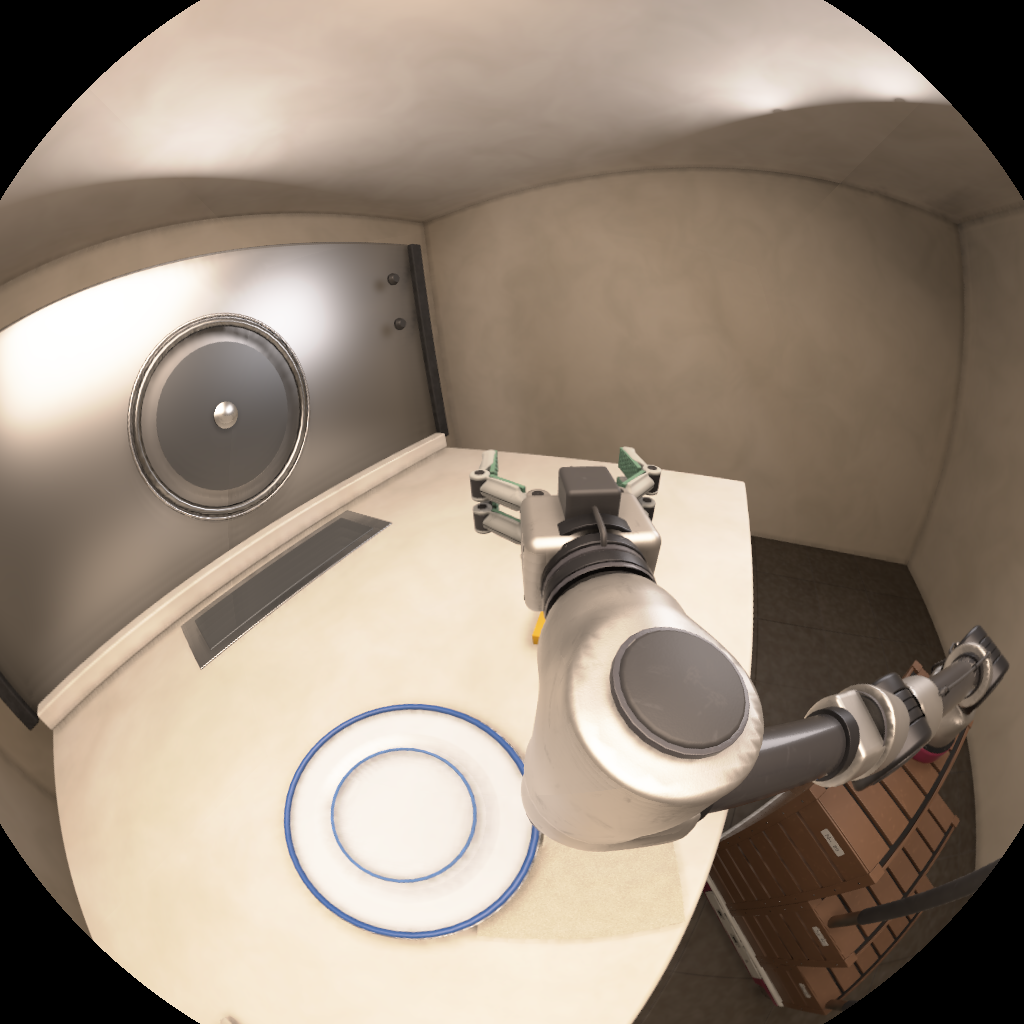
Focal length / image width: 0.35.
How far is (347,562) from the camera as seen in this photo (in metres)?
1.08

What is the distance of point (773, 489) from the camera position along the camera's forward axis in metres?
2.10

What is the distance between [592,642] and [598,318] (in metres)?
2.56

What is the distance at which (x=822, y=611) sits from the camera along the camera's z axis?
1.56 meters

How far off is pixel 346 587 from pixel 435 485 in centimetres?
67.9

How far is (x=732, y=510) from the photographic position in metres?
1.09

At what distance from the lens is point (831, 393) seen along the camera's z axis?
1.59 metres

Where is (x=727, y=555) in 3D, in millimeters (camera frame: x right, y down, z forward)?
(610, 123, 894)

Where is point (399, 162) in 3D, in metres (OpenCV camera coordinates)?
(-0.611, -1.897, 1.236)

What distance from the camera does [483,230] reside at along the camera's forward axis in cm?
220.9

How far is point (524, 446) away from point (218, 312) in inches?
96.86

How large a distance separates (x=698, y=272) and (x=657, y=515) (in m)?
1.76

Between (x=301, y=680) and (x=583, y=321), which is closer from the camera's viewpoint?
(x=301, y=680)

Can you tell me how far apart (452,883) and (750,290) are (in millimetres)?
2759

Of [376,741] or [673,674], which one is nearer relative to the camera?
[673,674]

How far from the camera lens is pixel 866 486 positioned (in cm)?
166.0

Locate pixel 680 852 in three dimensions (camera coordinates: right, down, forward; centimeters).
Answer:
(24.3, 49.0, 31.3)

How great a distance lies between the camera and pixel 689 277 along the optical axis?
1753mm

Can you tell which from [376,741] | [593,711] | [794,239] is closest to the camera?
[593,711]

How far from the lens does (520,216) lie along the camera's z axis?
79.94 inches

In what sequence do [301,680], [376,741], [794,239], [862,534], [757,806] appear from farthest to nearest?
[862,534]
[794,239]
[757,806]
[301,680]
[376,741]

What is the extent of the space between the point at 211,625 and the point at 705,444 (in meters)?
2.82
